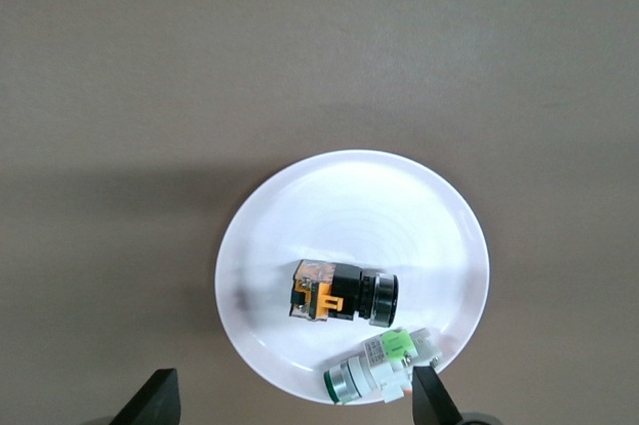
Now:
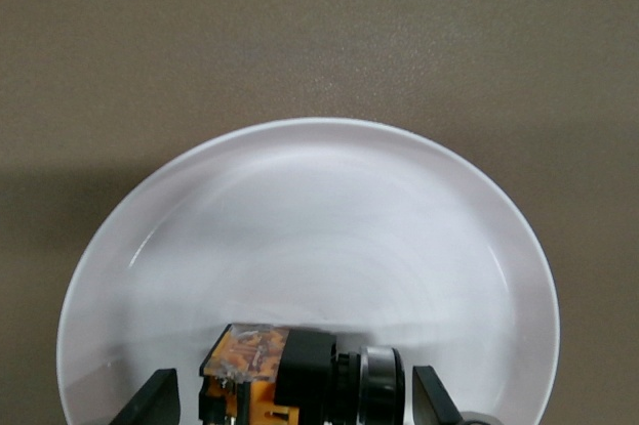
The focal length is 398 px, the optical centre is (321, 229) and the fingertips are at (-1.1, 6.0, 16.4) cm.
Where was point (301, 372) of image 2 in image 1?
[345, 281]
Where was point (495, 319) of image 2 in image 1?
[456, 265]
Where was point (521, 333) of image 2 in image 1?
[470, 274]
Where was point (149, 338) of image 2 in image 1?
[256, 265]
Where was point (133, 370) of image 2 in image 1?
[246, 283]
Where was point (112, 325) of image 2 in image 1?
[238, 256]
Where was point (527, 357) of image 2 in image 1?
[473, 288]
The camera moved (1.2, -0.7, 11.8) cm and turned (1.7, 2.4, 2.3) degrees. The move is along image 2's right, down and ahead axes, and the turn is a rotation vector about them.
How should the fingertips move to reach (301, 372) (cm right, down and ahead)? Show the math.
Same point in image 1: (345, 281)
Lens distortion: small
With the camera's turn undone = (345, 281) rotated by (-1.7, -2.4, -2.3) degrees = (331, 292)
Parallax in y = 292 − 372 = -80 px
Pixels from centre = 292 − 229 = 63 px
Depth = (focal length × move down − pixels from centre × move ahead) / parallax = (398 × (-0.7) − 63 × 11.8) / (-80) = (-278.6 − 743.4) / (-80) = -1022 / (-80) = 12.8 cm
Right of the camera = (x − centre x) × depth / focal length = (301 − 321) × 12.8 / 398 = -0.6 cm
Down from the camera = (y − centre y) × depth / focal length = (372 − 229) × 12.8 / 398 = 4.6 cm
From the fingertips = (right, down, depth) − fingertips = (-0.6, 4.6, 12.8) − (-1.1, 6.0, 16.4) = (0.5, -1.4, -3.6) cm
Between the fingers? maybe
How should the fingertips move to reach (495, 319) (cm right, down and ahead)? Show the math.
Same point in image 1: (456, 265)
Lens distortion: small
With the camera's turn undone = (456, 265) rotated by (-1.7, -2.4, -2.3) degrees = (440, 271)
Parallax in x = 440 − 495 = -55 px
Pixels from centre = 440 − 321 = 119 px
Depth = (focal length × move right − pixels from centre × move ahead) / parallax = (398 × 1.2 − 119 × 11.8) / (-55) = (477.6 − 1404.2) / (-55) = -926.6 / (-55) = 16.8 cm
Right of the camera = (x − centre x) × depth / focal length = (495 − 321) × 16.8 / 398 = 7.3 cm
Down from the camera = (y − centre y) × depth / focal length = (319 − 229) × 16.8 / 398 = 3.8 cm
From the fingertips = (right, down, depth) − fingertips = (7.3, 3.8, 16.8) − (-1.1, 6.0, 16.4) = (8.4, -2.2, 0.4) cm
Between the fingers? no
